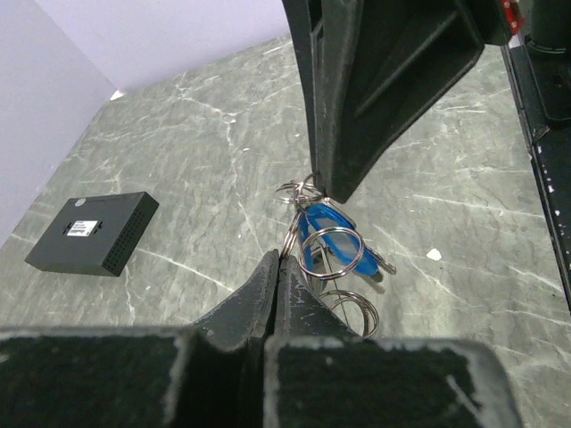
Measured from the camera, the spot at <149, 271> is sixteen inches away.
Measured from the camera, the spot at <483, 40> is five inches away.
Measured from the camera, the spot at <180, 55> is twenty-nine inches away.
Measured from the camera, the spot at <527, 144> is eleven inches away.
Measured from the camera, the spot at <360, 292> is eleven inches away.
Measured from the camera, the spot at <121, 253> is seventeen inches away.
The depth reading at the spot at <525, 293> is nine inches.
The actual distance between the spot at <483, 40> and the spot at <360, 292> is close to seven inches.
